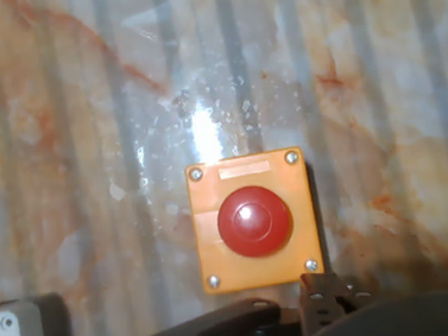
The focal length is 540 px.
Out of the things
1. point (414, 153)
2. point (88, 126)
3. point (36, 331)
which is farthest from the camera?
point (88, 126)

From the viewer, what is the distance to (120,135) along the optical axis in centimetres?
39.5

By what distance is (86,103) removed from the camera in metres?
0.40

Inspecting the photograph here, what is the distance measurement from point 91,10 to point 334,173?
0.22 meters

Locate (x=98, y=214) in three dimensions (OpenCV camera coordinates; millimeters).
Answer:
(-92, 34, 393)

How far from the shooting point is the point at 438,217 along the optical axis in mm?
369

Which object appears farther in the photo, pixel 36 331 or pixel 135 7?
pixel 135 7

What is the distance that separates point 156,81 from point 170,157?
2.25 inches

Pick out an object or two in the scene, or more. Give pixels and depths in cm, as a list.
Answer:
- orange box [255, 222]: 29.7 cm

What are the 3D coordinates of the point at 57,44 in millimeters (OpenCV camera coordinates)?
(-124, -92, 404)

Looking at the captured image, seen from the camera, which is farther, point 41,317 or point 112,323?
point 112,323

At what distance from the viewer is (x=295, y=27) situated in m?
0.39

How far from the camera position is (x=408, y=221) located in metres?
0.37

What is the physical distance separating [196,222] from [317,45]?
0.16 metres

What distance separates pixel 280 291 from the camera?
37.5cm

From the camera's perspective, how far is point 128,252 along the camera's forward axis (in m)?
0.39

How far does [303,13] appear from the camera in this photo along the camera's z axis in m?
0.39

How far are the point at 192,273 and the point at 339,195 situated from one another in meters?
0.12
